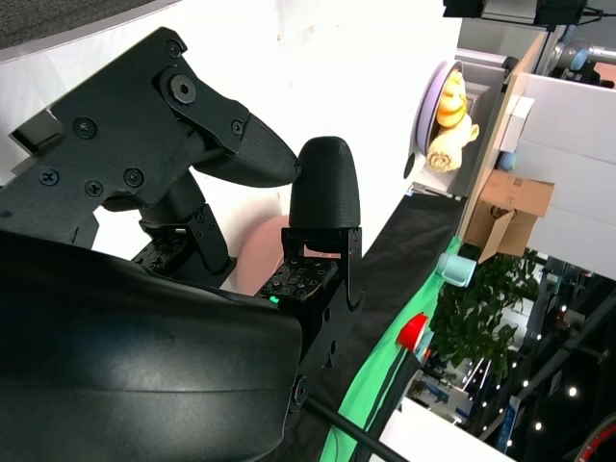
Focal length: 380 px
Does the point at (230,237) sit beyond the 30 centimeters mark from the camera? Return a boolean.
Answer:
True
Does the point at (374,127) sit beyond the 30 centimeters mark from the camera? Return a boolean.
Answer:
True
Does the point at (496,92) sit beyond the 300 centimeters mark from the camera? Return a boolean.
Answer:
False
Does the point at (577,162) sit beyond the 320 centimeters mark from the camera? Return a boolean.
Answer:
False
Does the point at (293,30) sit beyond the 15 centimeters mark from the camera? Return a boolean.
Answer:
True
Does the point at (265,233) sit beyond the 70 centimeters mark from the camera? Return a boolean.
Answer:
False
From the camera's point of view, is the point at (427,208) more than 57 centimeters away? Return a boolean.
Answer:
True
